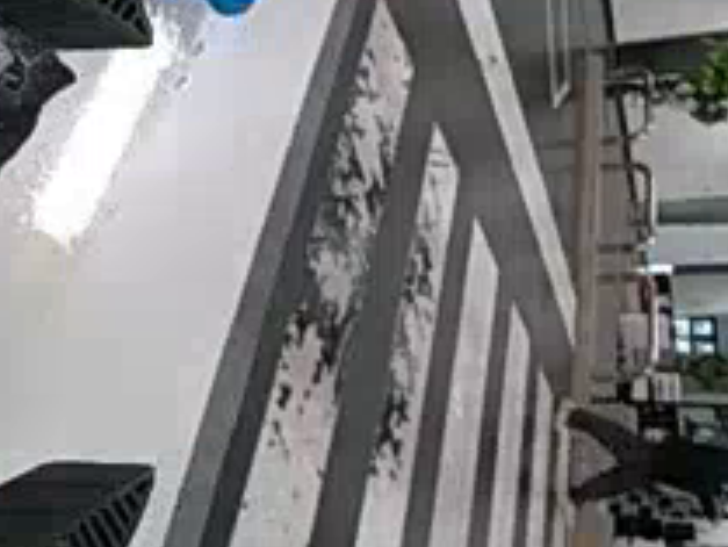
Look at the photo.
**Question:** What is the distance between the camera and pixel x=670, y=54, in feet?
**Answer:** 33.1 feet

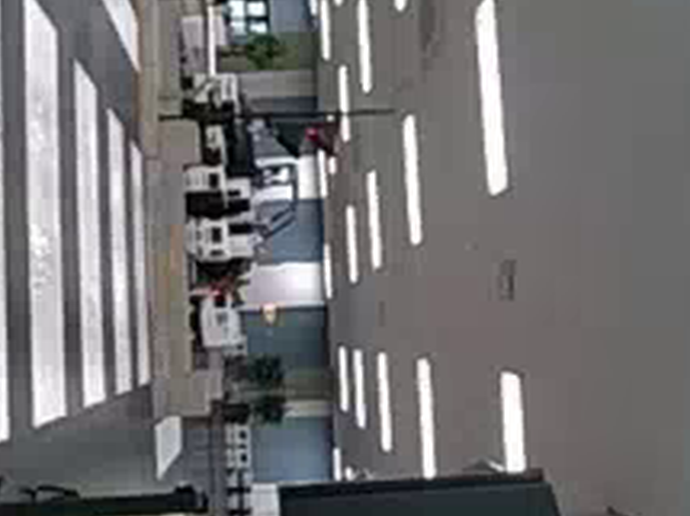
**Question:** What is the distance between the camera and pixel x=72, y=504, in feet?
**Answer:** 7.6 feet

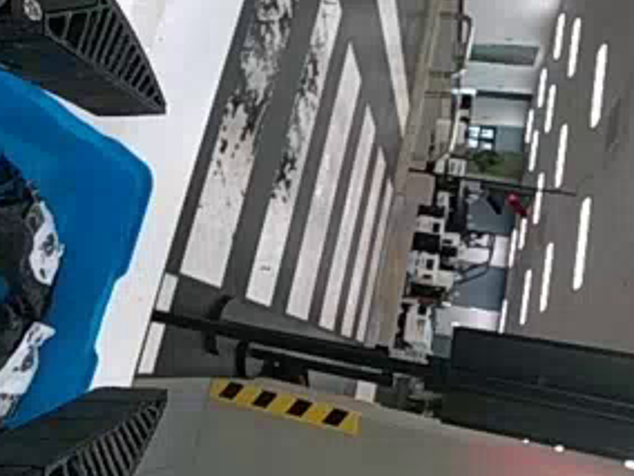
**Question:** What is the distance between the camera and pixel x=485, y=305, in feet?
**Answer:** 30.5 feet

